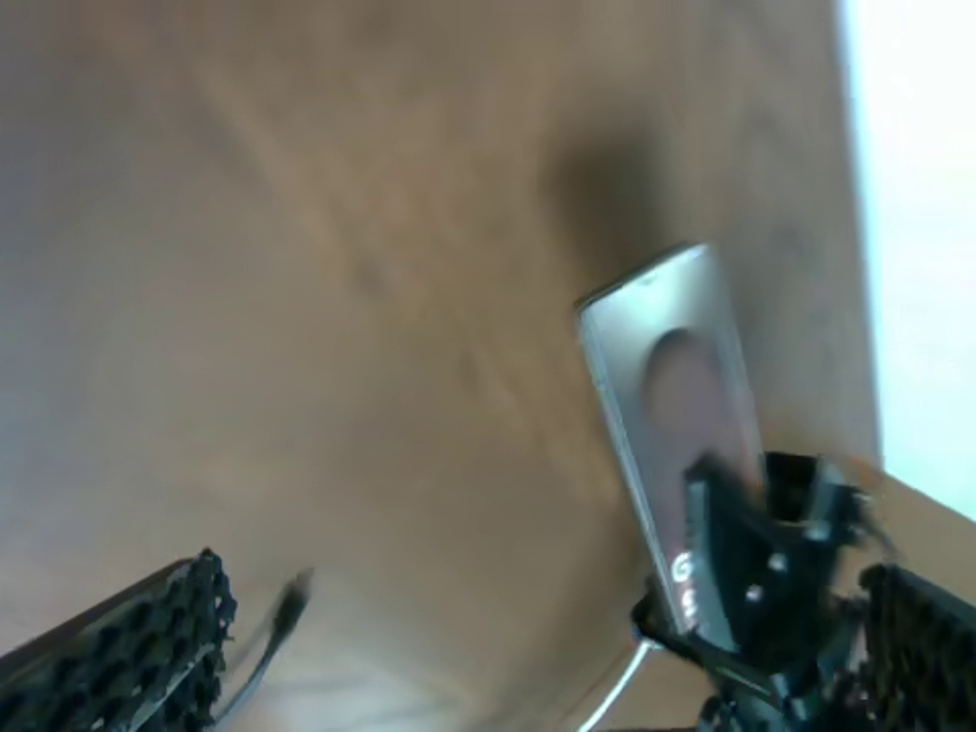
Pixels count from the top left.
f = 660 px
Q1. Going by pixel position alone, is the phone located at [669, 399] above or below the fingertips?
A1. Above

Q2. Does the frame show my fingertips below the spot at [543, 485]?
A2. Yes

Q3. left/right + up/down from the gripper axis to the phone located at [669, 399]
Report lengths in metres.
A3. Right: 0.045m / down: 0.062m

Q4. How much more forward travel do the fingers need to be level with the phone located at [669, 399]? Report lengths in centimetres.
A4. 17.1cm

